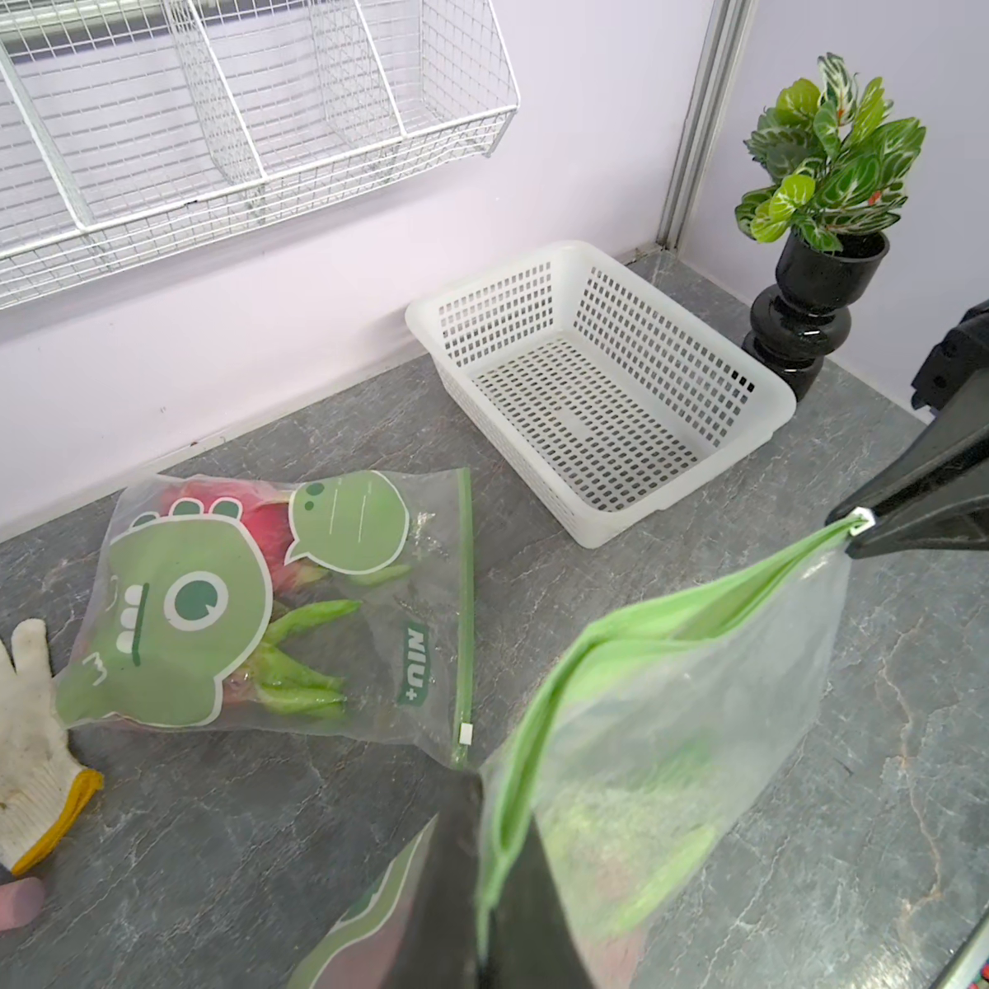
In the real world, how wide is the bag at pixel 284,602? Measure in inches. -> For the bag at pixel 284,602, the width is 7.5 inches.
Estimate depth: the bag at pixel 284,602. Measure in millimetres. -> Along the camera's viewing axis, the bag at pixel 284,602 is 439 millimetres out.
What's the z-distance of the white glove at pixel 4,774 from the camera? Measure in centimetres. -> The range from the camera to the white glove at pixel 4,774 is 43.5 centimetres.
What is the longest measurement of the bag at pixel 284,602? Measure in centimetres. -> At full length, the bag at pixel 284,602 measures close to 30.1 centimetres.
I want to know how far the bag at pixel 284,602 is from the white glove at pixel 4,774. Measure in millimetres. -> The Euclidean distance from the bag at pixel 284,602 to the white glove at pixel 4,774 measures 252 millimetres.
